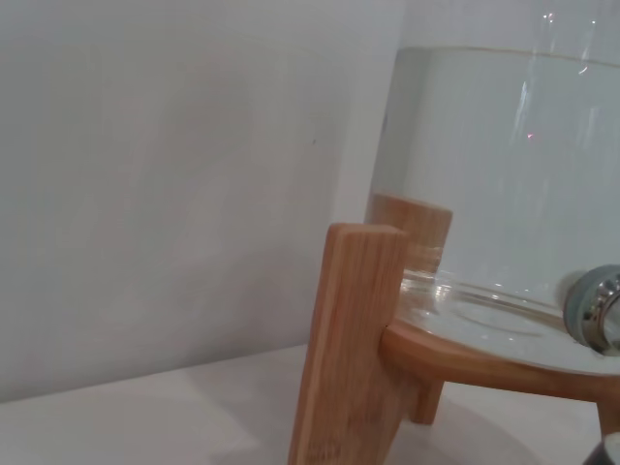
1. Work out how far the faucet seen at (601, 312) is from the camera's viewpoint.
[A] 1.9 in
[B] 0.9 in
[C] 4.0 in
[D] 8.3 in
D
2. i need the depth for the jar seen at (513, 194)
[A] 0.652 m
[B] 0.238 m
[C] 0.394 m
B
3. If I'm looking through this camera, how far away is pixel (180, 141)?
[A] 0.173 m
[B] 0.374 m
B
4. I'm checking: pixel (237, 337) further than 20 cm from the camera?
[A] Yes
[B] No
A
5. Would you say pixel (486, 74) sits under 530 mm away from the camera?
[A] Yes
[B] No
A
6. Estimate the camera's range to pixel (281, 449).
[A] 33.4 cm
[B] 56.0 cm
A
